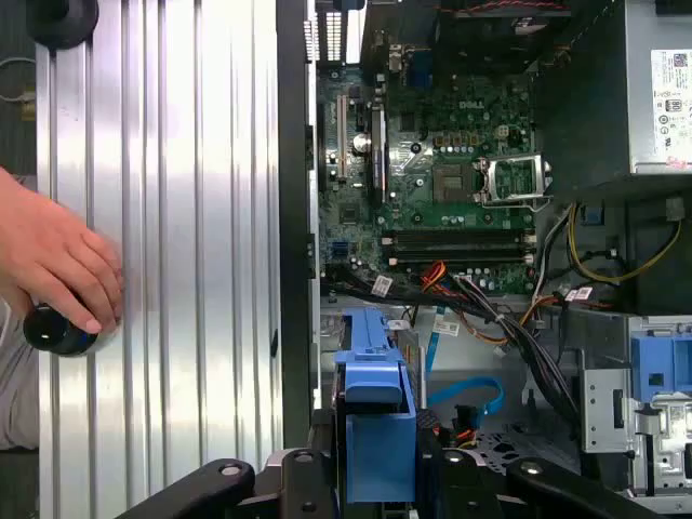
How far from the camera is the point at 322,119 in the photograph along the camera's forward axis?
44.7 centimetres

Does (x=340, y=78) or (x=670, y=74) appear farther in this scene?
(x=340, y=78)

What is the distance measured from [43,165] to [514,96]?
1.699ft

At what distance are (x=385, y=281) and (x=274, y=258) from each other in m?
0.153

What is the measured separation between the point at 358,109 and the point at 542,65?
193 mm

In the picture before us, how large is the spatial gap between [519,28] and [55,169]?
1.613 feet

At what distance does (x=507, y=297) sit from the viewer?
1.497 ft

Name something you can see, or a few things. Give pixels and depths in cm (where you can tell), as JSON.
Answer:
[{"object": "loose blue cable", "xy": [491, 384]}, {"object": "black knob", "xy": [54, 330], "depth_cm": 40.8}]

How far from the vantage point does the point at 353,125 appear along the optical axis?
17.55 inches

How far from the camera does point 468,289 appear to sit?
41.4cm

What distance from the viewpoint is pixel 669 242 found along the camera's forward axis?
0.399 m

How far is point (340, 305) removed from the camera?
461 mm

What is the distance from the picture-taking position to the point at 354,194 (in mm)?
452

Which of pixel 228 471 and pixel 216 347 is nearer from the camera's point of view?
pixel 228 471

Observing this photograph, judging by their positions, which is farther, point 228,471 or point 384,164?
point 384,164

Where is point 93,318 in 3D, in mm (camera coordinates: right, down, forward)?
(-245, 53, 418)

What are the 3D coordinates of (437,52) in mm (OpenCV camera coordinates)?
(89, -201, 404)

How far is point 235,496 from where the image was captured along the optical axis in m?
0.101
